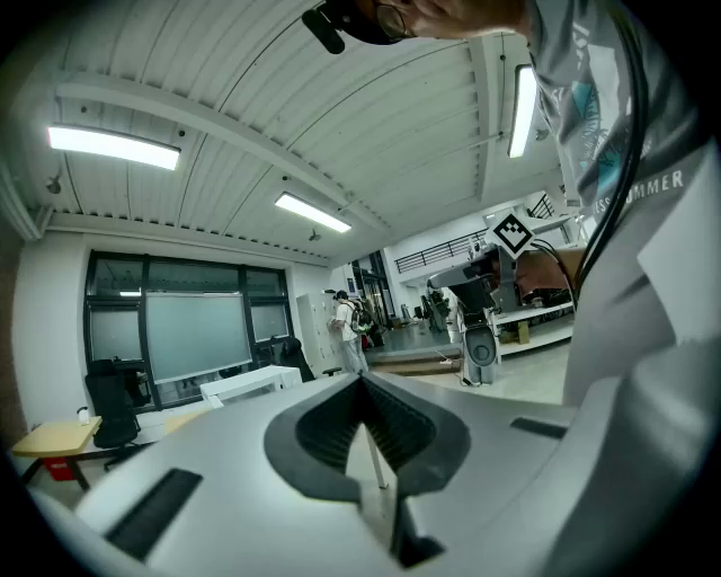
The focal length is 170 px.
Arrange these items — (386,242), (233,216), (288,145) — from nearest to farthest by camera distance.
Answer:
(288,145) < (233,216) < (386,242)

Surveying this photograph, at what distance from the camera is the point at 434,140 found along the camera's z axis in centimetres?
155.2

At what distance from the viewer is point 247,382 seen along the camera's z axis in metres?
0.67

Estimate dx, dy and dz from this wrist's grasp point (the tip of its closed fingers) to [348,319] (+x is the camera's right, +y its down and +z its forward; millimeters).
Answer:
(-271, 549, 3073)

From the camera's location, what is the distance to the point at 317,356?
10.596 ft

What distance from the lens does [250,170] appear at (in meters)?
1.46

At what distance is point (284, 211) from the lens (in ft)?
7.73

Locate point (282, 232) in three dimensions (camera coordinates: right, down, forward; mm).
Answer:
(-1503, -1037, 2919)

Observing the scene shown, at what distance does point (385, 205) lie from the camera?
2.86 meters

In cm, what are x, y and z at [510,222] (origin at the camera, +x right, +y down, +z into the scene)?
(23.9, -10.5, 21.1)

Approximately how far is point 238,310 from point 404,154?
3700 millimetres

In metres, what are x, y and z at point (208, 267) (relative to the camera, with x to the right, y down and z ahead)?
(-2.813, -0.373, 2.471)

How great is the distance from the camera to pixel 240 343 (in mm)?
2632

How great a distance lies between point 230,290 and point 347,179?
2856mm

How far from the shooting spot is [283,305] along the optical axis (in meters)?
3.68

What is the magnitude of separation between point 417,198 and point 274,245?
2986mm

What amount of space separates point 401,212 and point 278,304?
330.5 cm

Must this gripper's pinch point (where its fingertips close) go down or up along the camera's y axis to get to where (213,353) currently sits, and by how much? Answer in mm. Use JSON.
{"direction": "down", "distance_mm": 1034}

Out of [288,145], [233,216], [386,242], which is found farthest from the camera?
[386,242]

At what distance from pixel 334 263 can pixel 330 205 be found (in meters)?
2.17

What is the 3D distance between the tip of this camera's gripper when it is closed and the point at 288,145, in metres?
2.07

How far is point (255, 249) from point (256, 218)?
0.85 meters

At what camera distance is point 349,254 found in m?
4.30

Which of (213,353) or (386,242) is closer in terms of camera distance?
(213,353)

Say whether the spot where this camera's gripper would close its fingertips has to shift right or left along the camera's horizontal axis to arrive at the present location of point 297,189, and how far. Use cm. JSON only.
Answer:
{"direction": "left", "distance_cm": 87.1}

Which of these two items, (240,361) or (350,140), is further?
(240,361)

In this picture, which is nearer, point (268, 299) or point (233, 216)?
point (233, 216)
